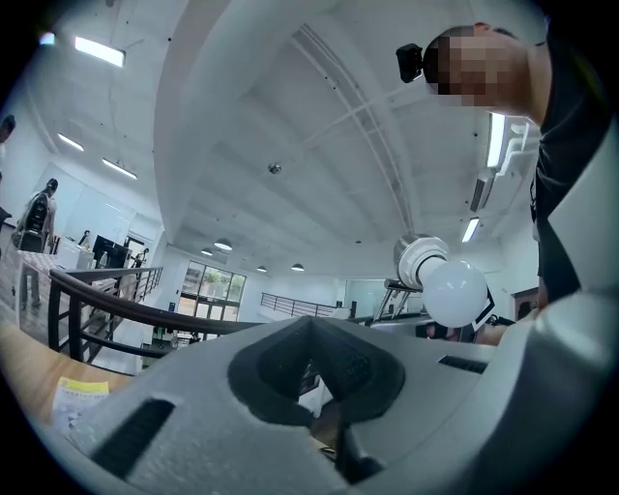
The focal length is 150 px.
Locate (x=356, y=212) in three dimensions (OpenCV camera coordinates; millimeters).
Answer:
(1346, -964, 4035)

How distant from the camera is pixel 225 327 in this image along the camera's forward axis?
2.417ft

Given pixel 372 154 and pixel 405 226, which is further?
pixel 405 226

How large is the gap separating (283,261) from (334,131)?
645.1 cm

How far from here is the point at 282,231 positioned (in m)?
5.781

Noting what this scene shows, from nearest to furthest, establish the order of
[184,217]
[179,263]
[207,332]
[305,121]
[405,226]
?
1. [207,332]
2. [305,121]
3. [405,226]
4. [184,217]
5. [179,263]

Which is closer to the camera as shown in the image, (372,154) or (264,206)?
(372,154)

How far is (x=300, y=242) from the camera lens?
661.9 cm

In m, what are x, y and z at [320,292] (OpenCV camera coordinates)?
(0.507, 2.164, 6.529)

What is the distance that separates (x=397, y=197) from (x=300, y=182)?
228.2cm

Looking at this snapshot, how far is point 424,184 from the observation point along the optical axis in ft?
8.196

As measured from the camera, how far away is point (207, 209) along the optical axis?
15.422 ft

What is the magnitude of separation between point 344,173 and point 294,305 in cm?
619.7

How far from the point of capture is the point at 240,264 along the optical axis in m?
7.071

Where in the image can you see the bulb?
(454, 291)

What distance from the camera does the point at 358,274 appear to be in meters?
5.657

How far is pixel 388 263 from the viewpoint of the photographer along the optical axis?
5123 millimetres

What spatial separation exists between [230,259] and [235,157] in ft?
16.991
